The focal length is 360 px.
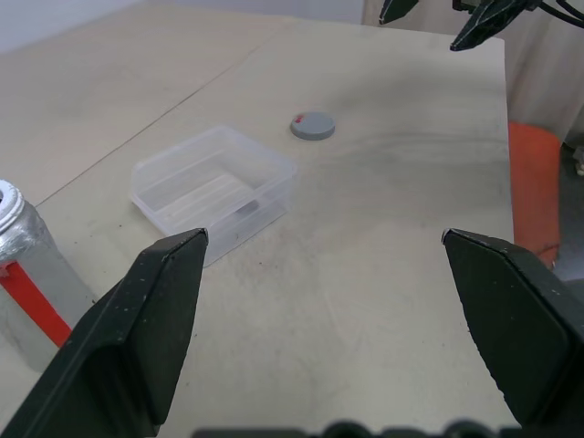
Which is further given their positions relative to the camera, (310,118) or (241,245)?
(310,118)

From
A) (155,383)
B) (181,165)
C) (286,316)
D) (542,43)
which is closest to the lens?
(155,383)

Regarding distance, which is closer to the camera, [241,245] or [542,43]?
[241,245]

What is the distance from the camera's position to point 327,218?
0.316 metres

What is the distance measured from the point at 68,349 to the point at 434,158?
384 mm

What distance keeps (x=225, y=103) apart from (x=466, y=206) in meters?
0.311

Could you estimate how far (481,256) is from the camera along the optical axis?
0.276 feet

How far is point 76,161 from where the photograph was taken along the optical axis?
0.374 m

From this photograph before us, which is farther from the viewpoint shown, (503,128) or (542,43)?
(542,43)

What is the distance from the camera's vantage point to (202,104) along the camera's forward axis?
1.509 feet

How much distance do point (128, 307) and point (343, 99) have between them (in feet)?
1.494

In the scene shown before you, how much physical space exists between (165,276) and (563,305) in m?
0.074

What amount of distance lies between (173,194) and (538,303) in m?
0.309

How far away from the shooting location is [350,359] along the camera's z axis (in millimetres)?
226

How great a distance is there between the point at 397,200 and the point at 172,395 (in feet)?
0.959

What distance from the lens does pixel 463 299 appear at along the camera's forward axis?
0.093 m

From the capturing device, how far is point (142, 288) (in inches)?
2.59

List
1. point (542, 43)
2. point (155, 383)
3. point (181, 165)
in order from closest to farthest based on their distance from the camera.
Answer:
point (155, 383), point (181, 165), point (542, 43)

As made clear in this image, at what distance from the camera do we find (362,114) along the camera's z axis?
0.444 metres

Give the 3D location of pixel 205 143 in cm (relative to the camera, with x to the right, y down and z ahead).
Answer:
(-8.8, -7.8, 36.6)

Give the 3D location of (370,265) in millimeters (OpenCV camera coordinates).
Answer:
(60, 35, 280)

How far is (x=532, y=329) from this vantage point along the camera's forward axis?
66mm

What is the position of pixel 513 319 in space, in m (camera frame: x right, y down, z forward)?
(0.045, 0.020, 0.072)
